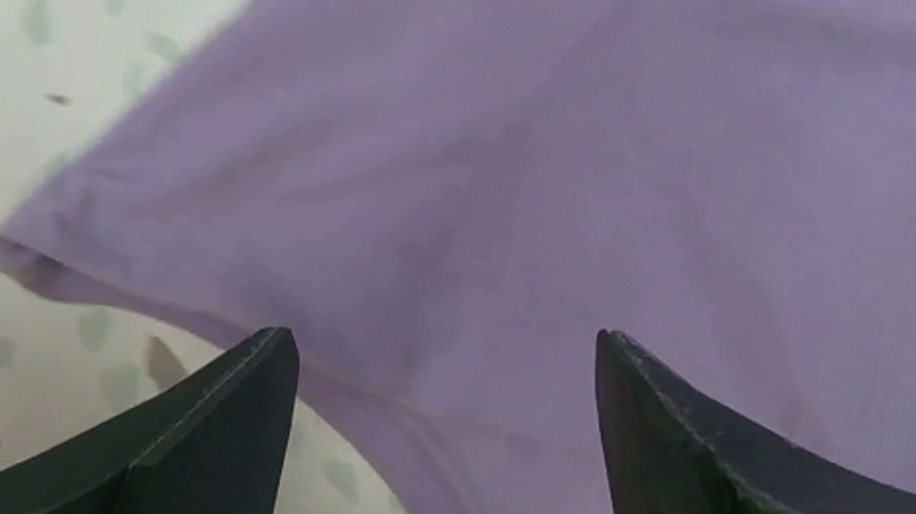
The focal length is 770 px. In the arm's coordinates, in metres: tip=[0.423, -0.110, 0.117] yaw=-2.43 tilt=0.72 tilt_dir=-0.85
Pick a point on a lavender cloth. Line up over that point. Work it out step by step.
Lavender cloth: at (690, 44)
Where the gripper would land: (458, 252)
Offset right in the image ≈ 0.074 m
Offset up in the image ≈ 0.067 m
Image right, in the arm's axes = (cos(yaw), sin(yaw)) = (cos(-2.43), sin(-2.43)) = (-0.757, -0.653)
Image up, in the arm's axes = (-sin(yaw), cos(yaw)) = (0.653, -0.757)
Move = offset right × image right + offset up × image up = 0.074 × (-0.757, -0.653) + 0.067 × (0.653, -0.757) = (-0.012, -0.099) m
Target = tip + move = (0.423, -0.110) + (-0.012, -0.099) = (0.411, -0.209) m
Distance to move = √((-0.012)² + (-0.099)²) = 0.100 m
Lined up before the move (within 0.02 m)? 0.100 ≥ 0.02, so no
